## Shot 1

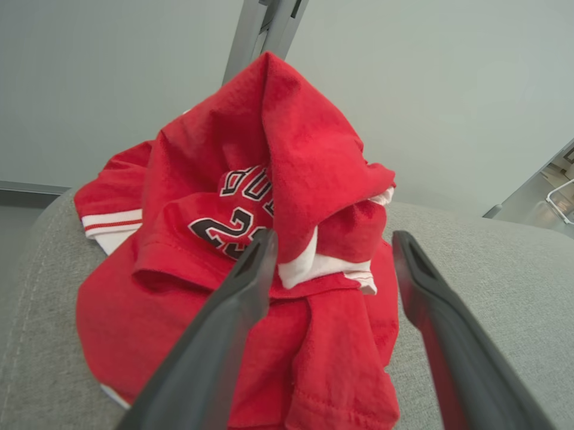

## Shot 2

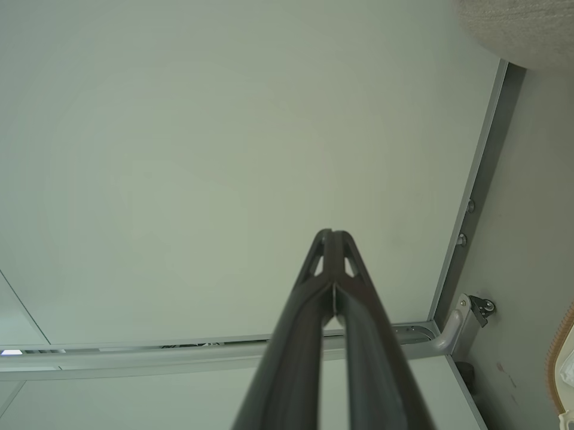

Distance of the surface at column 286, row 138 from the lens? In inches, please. 24.6 inches
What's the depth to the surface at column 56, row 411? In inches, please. 27.9 inches
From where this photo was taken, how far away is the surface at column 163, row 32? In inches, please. 21.2 inches
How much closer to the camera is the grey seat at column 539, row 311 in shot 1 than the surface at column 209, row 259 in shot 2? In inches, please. 17.7 inches
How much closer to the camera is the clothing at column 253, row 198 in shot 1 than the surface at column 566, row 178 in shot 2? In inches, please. 12.4 inches
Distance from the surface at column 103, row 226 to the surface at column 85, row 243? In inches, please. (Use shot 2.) 2.7 inches
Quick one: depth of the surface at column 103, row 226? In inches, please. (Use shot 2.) 28.6 inches
